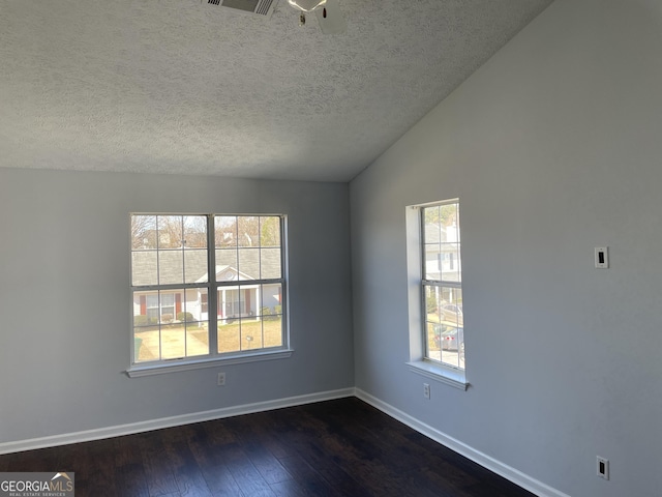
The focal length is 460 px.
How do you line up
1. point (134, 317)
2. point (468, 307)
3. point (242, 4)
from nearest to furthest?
point (242, 4) → point (468, 307) → point (134, 317)

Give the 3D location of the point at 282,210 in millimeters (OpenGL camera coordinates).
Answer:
(-491, 385, -4711)

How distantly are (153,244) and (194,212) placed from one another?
18.6 inches

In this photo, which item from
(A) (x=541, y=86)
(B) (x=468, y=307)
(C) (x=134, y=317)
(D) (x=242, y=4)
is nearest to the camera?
(D) (x=242, y=4)

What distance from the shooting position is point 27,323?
3.72m

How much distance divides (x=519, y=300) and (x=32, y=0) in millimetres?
3144

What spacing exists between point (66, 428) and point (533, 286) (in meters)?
3.78

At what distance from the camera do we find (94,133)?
11.1ft

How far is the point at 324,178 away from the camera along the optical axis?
15.8 ft

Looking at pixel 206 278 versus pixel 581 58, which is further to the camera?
pixel 206 278

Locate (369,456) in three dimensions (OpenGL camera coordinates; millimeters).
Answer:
(293, -1567, -3490)

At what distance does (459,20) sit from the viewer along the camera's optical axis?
2.73 meters

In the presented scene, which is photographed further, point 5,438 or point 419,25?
point 5,438

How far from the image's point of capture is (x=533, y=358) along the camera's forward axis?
288cm

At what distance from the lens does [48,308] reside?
3783 millimetres

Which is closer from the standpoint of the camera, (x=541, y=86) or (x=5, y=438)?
(x=541, y=86)

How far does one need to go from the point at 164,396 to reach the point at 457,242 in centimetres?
289

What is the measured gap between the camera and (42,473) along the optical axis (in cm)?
329

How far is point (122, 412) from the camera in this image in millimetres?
3998

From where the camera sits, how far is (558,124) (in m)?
2.71

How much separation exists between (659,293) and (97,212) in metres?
4.02

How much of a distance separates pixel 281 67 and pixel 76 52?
1.17 m

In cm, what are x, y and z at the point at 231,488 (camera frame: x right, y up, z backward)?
(-66, -159, -307)
